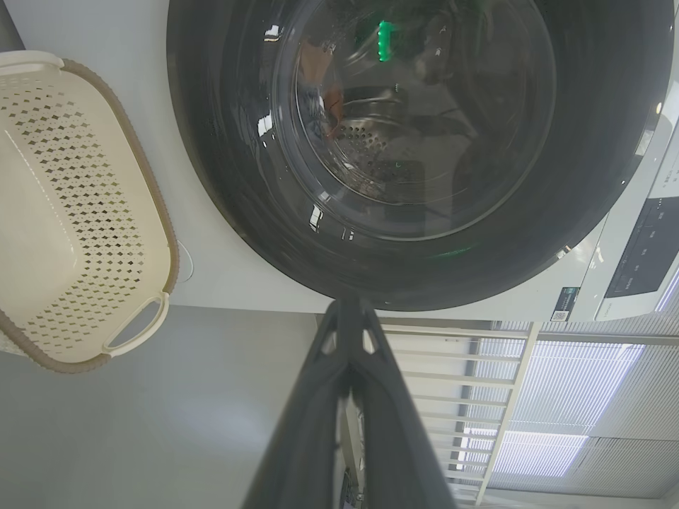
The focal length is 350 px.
Query: I want to know how far point <4, 405> is from the camera. Give it in meters.
Result: I'd say 0.391 m.
Query: What depth does the camera see point <232, 77> at, in meters?
Result: 0.338 m.
Query: From where this photo was taken, how far away is point <143, 225>, in meters?
Result: Somewhere near 0.469 m.
Query: In terms of depth, which comes first from the camera: point <517, 169> or point <207, 231>?
Result: Point <517, 169>, I think.
Query: Find the distance between point <20, 29> and the camera. Give it in meters.
Result: Approximately 0.377 m.
Query: I want to know how far point <157, 91> is from the camera. Give it in meters.
Result: That's 0.387 m.
Query: Can you measure point <157, 91> to point <4, 405>, in meters?
Result: About 0.390 m, straight-line.
